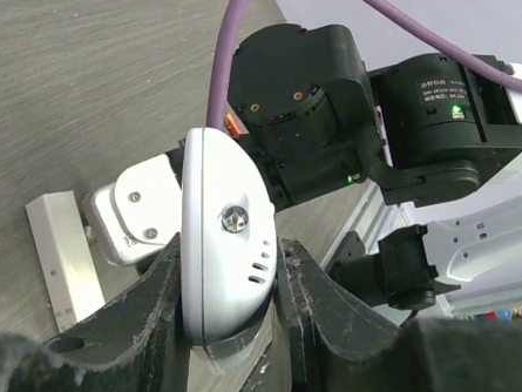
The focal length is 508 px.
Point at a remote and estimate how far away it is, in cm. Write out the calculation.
Position in the image: (214, 248)
Edge pixels: (228, 136), (228, 338)
Size in pixels = 338 - 136 = 202 px
Real size ~ 4.0 cm
Depth = focal length * real size / size in pixels = 508 * 4.0 / 202 = 10.1 cm
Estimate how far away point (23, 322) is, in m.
0.338
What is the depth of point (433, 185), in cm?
28.5
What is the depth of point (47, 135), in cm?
40.2
